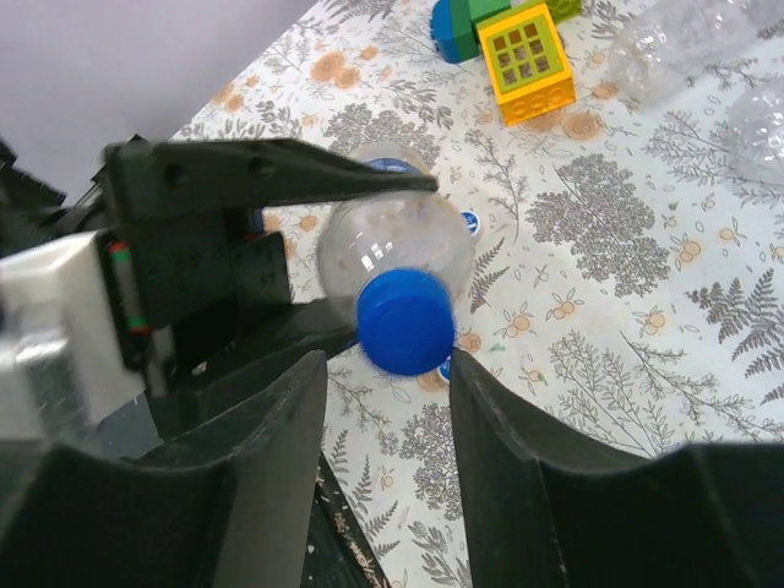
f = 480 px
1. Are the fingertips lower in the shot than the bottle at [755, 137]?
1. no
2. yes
2
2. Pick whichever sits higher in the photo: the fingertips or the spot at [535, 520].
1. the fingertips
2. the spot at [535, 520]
1
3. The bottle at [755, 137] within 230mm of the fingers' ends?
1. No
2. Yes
1
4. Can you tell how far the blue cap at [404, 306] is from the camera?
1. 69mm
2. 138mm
2
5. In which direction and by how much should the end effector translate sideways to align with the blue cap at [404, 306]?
5mm to the right
